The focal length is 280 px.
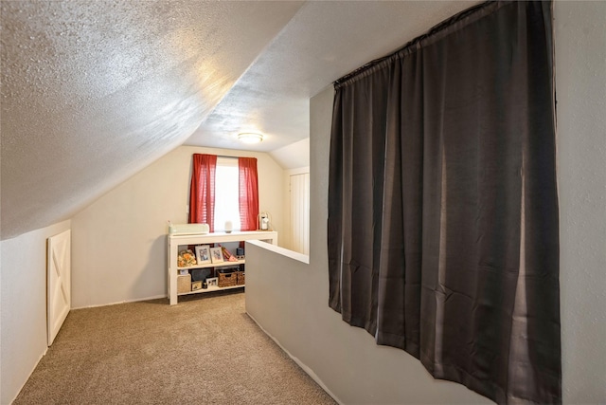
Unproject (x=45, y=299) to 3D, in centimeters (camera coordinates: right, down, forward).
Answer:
(-229, 86, 247)

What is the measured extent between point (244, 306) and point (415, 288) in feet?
8.72

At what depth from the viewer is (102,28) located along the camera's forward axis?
1.49 feet

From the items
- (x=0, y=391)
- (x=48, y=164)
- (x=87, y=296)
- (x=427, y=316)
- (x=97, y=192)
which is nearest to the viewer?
(x=48, y=164)

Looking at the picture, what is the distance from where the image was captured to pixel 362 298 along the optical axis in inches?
63.2

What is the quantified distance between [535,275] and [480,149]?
465mm

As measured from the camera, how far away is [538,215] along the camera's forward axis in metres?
0.90

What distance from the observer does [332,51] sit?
146 cm

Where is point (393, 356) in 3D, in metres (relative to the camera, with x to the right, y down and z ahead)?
(0.46, 0.79, 1.42)

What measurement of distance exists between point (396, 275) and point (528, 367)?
0.57m

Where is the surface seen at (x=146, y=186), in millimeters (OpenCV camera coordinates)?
(-2138, -220, 3787)

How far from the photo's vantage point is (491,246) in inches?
40.4

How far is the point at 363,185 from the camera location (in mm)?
1605

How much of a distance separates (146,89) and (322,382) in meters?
2.05

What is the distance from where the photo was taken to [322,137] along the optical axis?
78.0 inches

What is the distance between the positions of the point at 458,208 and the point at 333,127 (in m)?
0.96

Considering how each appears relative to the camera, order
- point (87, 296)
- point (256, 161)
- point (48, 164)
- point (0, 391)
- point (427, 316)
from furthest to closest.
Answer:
point (256, 161)
point (87, 296)
point (0, 391)
point (427, 316)
point (48, 164)

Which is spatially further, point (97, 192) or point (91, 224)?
point (91, 224)

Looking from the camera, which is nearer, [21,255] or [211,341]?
[21,255]

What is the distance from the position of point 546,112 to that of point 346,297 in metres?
1.28

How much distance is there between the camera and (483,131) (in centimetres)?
103

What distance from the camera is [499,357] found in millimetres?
998

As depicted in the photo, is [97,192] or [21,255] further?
[97,192]
